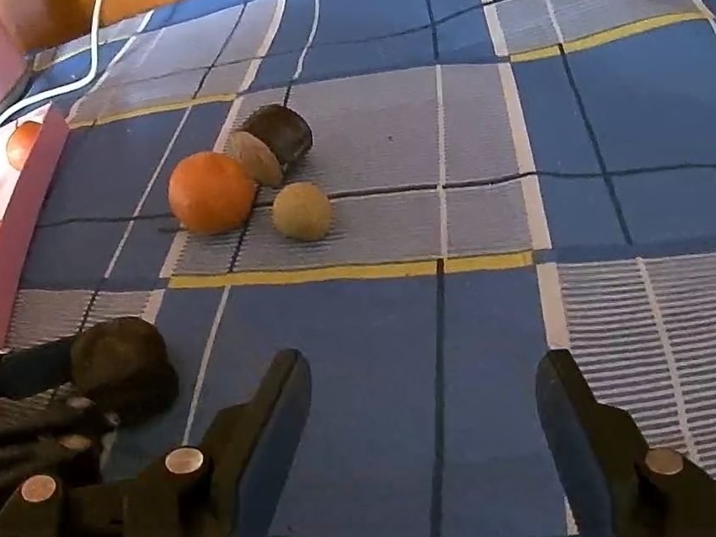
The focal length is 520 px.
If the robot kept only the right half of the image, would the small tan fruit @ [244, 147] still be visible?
No
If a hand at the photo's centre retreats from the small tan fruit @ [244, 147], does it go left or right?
Right
